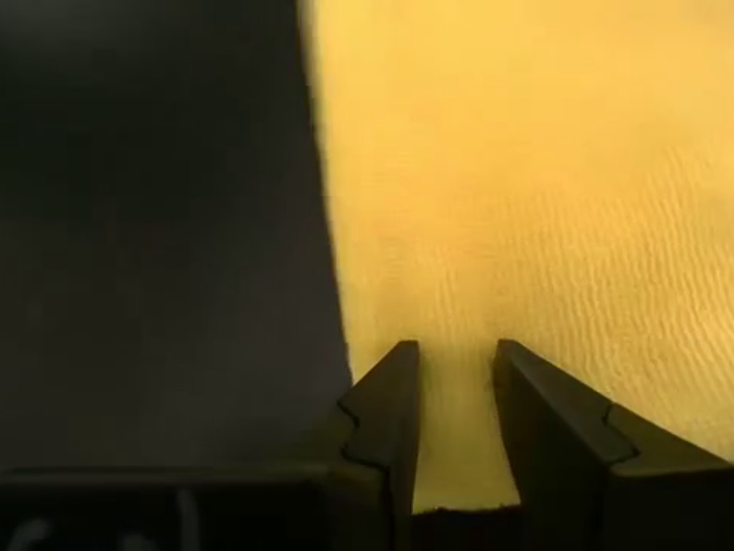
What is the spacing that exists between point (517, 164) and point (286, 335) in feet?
0.22

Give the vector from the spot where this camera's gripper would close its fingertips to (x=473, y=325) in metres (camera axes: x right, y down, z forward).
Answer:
(0.003, -0.009, 0.001)

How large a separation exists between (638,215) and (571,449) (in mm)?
68

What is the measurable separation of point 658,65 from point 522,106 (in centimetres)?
3.6

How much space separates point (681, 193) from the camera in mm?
109

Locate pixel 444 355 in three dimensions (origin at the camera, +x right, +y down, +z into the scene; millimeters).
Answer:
(17, 18, 108)

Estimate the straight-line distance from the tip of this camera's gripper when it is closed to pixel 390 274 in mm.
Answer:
26

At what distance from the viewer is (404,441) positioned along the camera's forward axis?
0.239ft

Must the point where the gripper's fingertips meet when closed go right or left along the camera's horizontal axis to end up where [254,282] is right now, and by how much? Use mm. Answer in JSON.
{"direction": "left", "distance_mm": 47}

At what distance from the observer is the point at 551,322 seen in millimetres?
107

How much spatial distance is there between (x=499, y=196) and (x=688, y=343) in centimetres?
5.4

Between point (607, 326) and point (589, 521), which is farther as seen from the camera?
point (607, 326)

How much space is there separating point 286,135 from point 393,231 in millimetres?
39

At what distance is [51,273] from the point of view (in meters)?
0.13

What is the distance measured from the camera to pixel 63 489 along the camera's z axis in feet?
0.12

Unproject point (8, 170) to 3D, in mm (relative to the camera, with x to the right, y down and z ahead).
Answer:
(-93, -27, 138)

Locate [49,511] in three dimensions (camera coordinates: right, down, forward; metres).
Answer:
(-0.023, 0.017, 0.038)

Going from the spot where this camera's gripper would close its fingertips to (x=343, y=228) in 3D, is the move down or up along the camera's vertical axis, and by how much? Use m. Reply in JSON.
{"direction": "up", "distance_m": 0.031}

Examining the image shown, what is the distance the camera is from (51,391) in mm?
123

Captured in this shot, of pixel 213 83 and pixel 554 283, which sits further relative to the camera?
pixel 213 83

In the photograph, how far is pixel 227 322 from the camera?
12.2cm

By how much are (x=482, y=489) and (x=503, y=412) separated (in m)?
0.02

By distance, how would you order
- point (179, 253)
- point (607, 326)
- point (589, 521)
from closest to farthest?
point (589, 521) < point (607, 326) < point (179, 253)

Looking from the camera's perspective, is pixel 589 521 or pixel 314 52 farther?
pixel 314 52

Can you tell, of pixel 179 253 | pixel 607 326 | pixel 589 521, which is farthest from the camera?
pixel 179 253

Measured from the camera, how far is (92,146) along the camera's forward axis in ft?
0.45

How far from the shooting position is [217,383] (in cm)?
11.9
